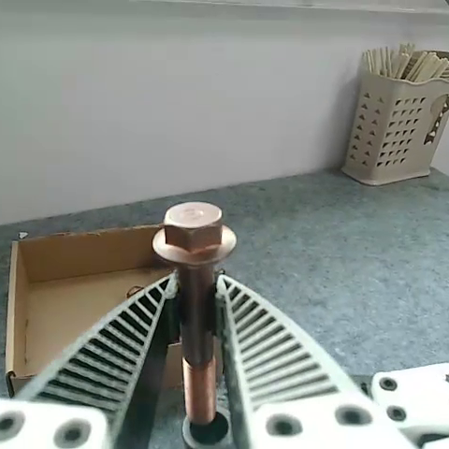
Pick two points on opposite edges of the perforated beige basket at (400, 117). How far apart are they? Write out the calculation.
Physical size ≈ 12.3 cm
Edge pixels: (355, 116), (440, 135)
Size in pixels = √((440 - 355)² + (135 - 116)²) = 87 px
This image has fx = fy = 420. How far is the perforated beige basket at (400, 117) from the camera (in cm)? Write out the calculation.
Distance = focal length × physical size / size in pixels = 420 × 12.3 / 87 = 59.4 cm
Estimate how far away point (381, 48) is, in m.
0.570
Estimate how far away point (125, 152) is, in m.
0.505
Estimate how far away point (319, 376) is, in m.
0.088
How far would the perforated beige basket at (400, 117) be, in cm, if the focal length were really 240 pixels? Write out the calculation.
Distance = focal length × physical size / size in pixels = 240 × 12.3 / 87 = 33.9 cm
